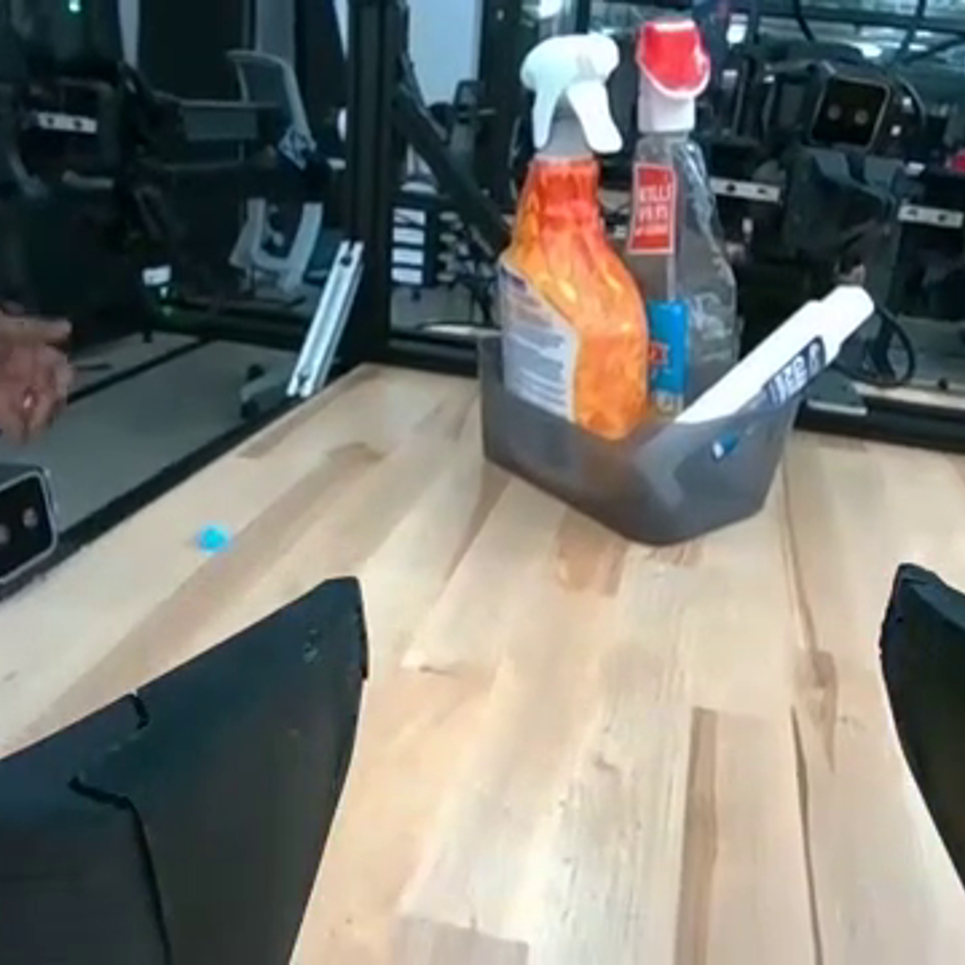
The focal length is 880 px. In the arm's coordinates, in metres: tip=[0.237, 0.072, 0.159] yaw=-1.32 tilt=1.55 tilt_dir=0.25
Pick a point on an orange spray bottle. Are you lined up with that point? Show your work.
Orange spray bottle: pixel (566, 296)
Spot straight below the gripper: below the picture
Error right in the picture ≈ -0.003 m
Error up in the picture ≈ 0.404 m
Picture right, in the arm's axes = (cos(yaw), sin(yaw)) = (cos(-1.32), sin(-1.32)) = (0.248, -0.969)
Picture up, in the arm's axes = (-sin(yaw), cos(yaw)) = (0.969, 0.248)
Move = error right × picture right + error up × picture up = -0.003 × (0.248, -0.969) + 0.404 × (0.969, 0.248) = (0.391, 0.103) m
Target = tip + move = (0.237, 0.072) + (0.391, 0.103) = (0.628, 0.175) m
Length of the move = √(0.391² + 0.103²) = 0.404 m
Lined up (within 0.02 m)? 0.404 ≥ 0.02, so no
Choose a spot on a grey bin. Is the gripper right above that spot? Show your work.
Grey bin: pixel (639, 459)
Spot straight below the gripper: below the picture
Error right in the picture ≈ 0.045 m
Error up in the picture ≈ 0.387 m
Picture right, in the arm's axes = (cos(yaw), sin(yaw)) = (cos(-1.32), sin(-1.32)) = (0.248, -0.969)
Picture up, in the arm's axes = (-sin(yaw), cos(yaw)) = (0.969, 0.248)
Move = error right × picture right + error up × picture up = 0.045 × (0.248, -0.969) + 0.387 × (0.969, 0.248) = (0.386, 0.052) m
Target = tip + move = (0.237, 0.072) + (0.386, 0.052) = (0.623, 0.124) m
Length of the move = √(0.386² + 0.052²) = 0.389 m
Lined up (within 0.02 m)? 0.389 ≥ 0.02, so no
